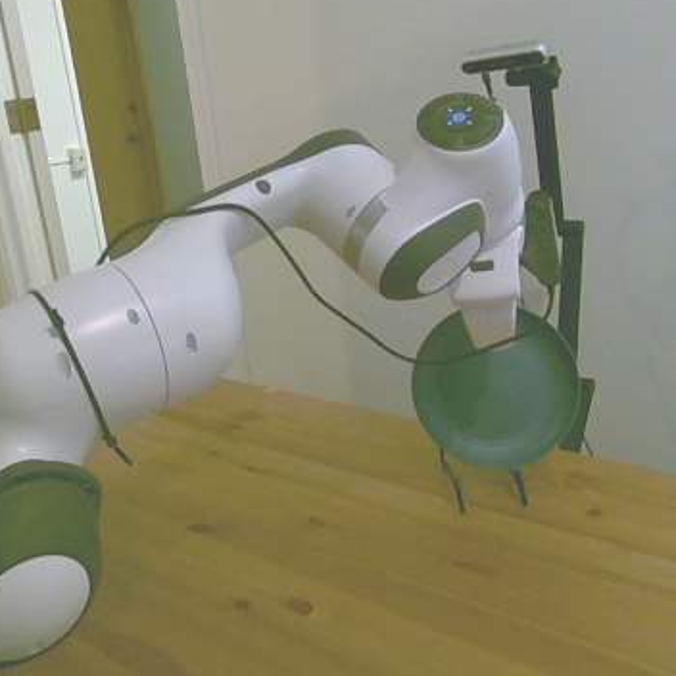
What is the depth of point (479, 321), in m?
0.709
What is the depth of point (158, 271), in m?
0.489
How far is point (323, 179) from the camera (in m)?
0.651
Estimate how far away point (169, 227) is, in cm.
55.4
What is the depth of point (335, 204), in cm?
64.0
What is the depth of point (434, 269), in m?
0.611
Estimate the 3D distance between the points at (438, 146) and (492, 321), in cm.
20.4
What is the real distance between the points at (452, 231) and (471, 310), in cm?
13.5
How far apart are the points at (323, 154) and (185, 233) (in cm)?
18.0
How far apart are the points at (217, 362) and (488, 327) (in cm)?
32.2
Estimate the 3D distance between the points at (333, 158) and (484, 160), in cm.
13.4
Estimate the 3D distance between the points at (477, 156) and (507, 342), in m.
0.231
